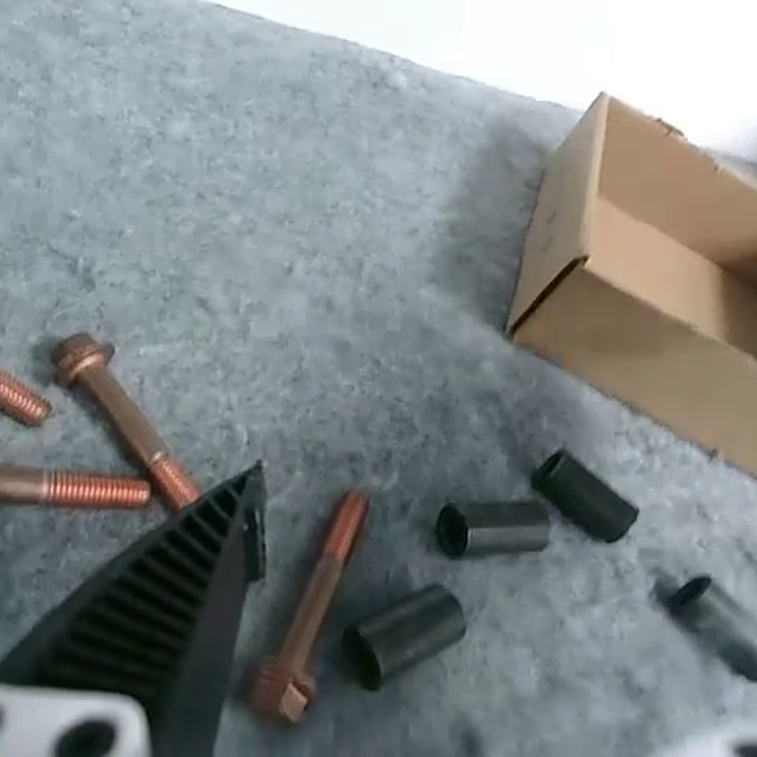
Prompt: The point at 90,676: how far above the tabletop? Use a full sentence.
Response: Relative to the tabletop, the height of the point at 90,676 is 10.4 centimetres.

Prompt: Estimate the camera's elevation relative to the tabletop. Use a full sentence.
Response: The lens's height over the tabletop is 19.4 centimetres.

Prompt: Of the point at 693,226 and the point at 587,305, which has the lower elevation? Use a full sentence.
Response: The one that's lower is the point at 693,226.

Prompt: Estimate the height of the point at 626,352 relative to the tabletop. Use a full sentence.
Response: The point at 626,352 is 2.9 centimetres above the tabletop.

